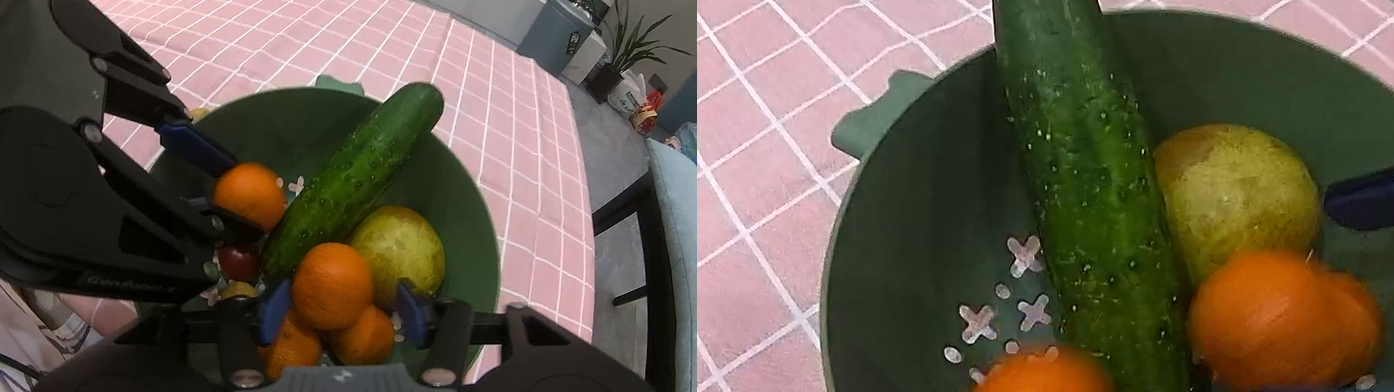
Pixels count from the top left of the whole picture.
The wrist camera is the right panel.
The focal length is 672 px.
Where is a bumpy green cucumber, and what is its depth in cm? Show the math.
Location: (1091, 191)
Endpoints: (1029, 200), (1156, 170)
Size in the image = √((1156 - 1029)² + (200 - 170)²) = 130 px
Actual size ≈ 3.6 cm
Depth = focal length × actual size / size in the image = 672 × 3.6 / 130 = 18.6 cm
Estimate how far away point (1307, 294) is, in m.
0.18
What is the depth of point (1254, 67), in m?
0.22
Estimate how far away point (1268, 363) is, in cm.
17.8
